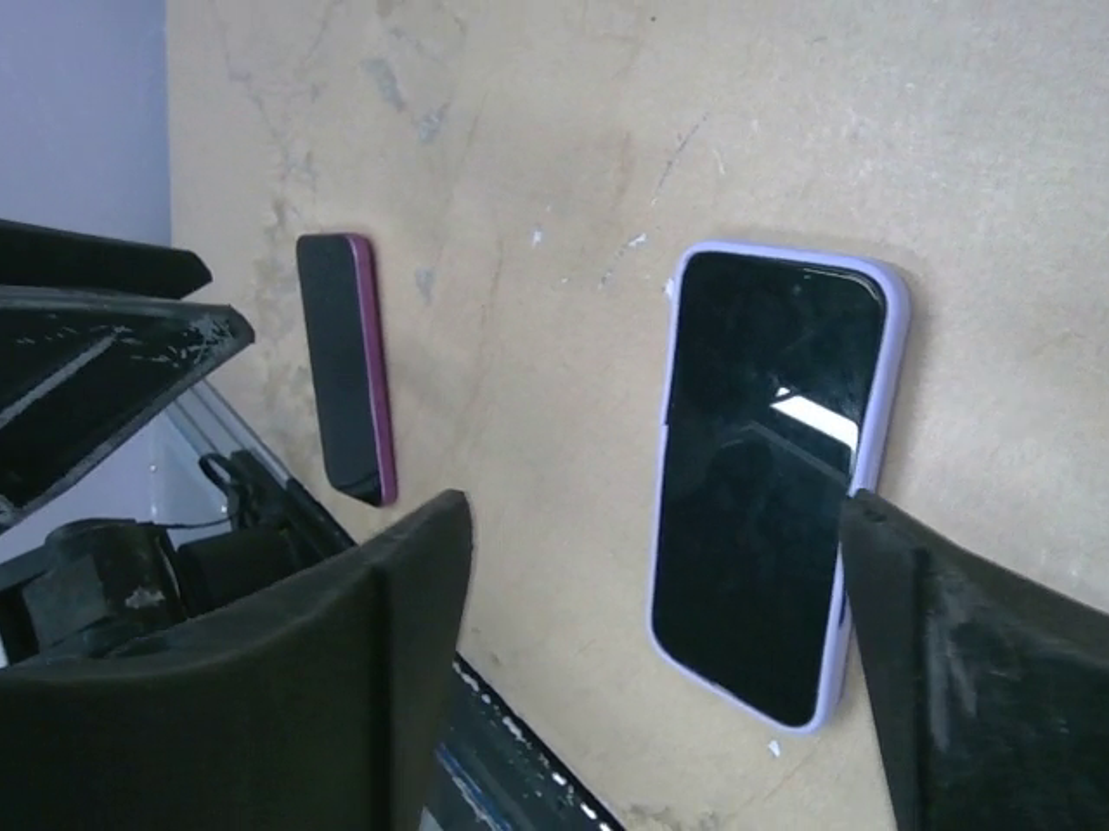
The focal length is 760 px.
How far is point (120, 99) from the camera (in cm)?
52.9
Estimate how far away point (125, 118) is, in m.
0.536
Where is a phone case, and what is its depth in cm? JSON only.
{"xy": [882, 272], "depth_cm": 19.6}
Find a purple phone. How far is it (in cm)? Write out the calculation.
Pixel: (337, 272)
Opposite edges: (331, 233), (365, 501)
Apparent size = √((365 − 331)² + (501 − 233)²) = 270 px
Physical size ≈ 14.4 cm
Distance from the camera = focal length × physical size / apparent size = 760 × 14.4 / 270 = 40.5 cm
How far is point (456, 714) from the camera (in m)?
0.400
